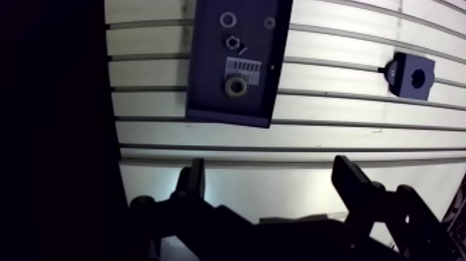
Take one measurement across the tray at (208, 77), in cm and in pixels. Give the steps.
Physical size ~ 12.6 cm
Opposite edges: (191, 55), (282, 64)
Size in the image = sqrt((282 - 191)**2 + (64 - 55)**2) = 91 px
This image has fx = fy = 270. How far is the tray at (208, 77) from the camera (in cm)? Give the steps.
Distance from the camera = focal length * physical size / size in the image = 270 * 12.6 / 91 = 37.4 cm
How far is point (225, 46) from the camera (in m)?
0.363
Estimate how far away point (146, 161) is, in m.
0.444
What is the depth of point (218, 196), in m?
0.467
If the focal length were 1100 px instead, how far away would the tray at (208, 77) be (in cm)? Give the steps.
Distance from the camera = focal length * physical size / size in the image = 1100 * 12.6 / 91 = 152.3 cm
